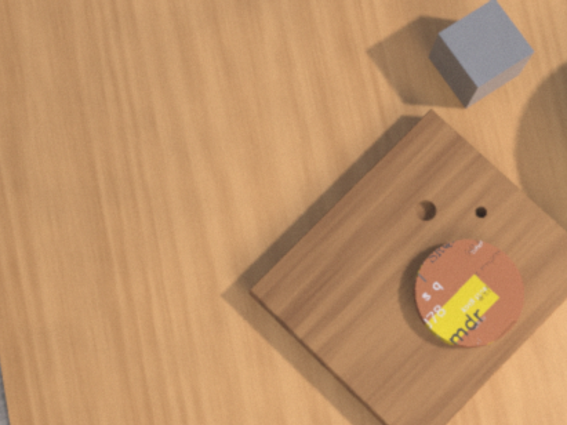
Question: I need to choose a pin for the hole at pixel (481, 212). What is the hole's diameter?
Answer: 0.5 cm

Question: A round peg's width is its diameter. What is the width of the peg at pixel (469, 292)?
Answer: 4.4 cm

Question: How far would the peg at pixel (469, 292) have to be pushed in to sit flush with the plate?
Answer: 0.6 cm

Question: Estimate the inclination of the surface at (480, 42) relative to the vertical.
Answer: 90 degrees

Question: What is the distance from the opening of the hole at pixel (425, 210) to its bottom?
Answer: 0.5 cm

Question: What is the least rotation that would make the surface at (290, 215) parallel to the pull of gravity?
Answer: 90 degrees

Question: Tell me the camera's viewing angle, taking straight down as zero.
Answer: 13 degrees

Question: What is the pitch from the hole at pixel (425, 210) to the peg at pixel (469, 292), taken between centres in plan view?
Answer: 3.9 cm

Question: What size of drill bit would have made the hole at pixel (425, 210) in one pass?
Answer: 0.9 cm

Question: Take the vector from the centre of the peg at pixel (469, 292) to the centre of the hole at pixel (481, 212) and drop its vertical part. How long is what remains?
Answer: 3.6 cm

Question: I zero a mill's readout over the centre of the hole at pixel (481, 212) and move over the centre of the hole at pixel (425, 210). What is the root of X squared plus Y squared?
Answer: 2.3 cm

